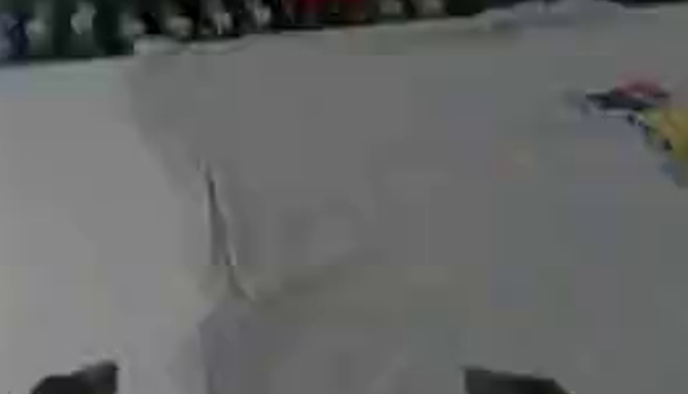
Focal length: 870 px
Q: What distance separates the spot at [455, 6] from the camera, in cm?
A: 154.3
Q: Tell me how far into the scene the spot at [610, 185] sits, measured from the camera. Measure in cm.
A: 47.0
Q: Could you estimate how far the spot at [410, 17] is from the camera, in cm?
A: 150.6
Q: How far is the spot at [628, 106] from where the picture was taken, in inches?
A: 22.0
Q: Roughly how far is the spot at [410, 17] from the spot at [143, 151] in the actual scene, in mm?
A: 1070
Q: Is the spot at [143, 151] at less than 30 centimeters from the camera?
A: No.
